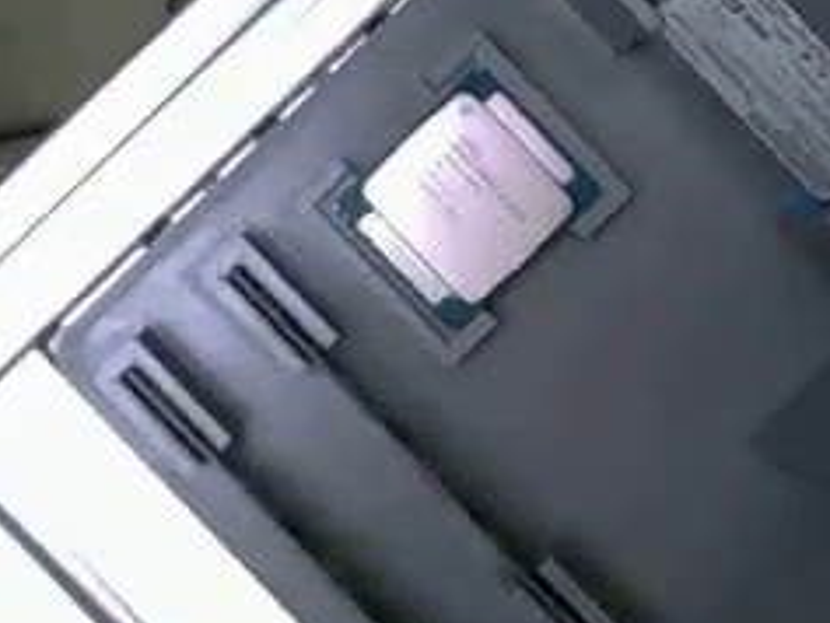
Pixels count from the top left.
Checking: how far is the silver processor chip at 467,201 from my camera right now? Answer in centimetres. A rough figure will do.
About 34 centimetres from the camera.
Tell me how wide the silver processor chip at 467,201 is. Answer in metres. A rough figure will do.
Around 0.05 metres across.
